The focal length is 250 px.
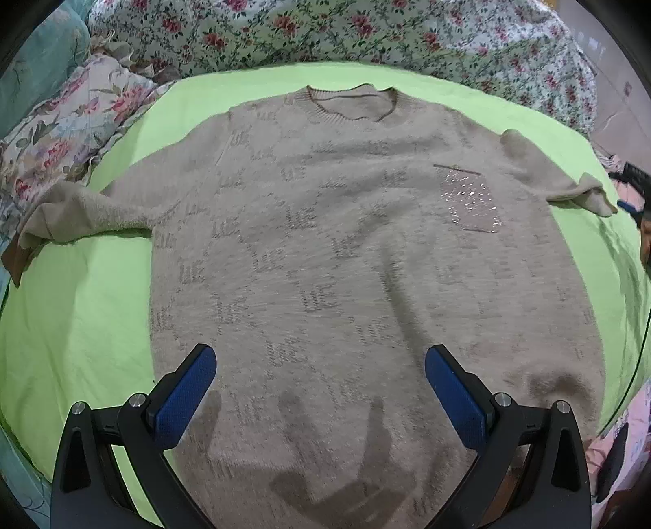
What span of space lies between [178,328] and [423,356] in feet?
0.598

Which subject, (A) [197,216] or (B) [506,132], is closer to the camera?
(A) [197,216]

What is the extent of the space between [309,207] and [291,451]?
193mm

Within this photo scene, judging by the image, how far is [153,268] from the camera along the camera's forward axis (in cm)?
18.8

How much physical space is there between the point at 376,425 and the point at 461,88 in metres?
0.618

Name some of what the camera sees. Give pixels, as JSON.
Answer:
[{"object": "lime-green sheet", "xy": [89, 325]}]

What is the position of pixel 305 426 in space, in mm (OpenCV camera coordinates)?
(-10, 99, 140)

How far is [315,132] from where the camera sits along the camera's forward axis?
276 millimetres

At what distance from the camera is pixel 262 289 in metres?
0.184

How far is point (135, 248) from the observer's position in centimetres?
21.0

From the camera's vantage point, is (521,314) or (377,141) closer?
(521,314)

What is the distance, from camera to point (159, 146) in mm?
278

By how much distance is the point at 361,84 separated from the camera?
0.337 m

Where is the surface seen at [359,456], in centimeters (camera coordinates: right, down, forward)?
(2.5, 12.0, 13.1)

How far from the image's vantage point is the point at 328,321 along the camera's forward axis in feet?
0.580

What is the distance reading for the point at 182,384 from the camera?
0.250 feet

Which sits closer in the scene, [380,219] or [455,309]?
[455,309]

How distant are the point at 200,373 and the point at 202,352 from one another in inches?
0.40
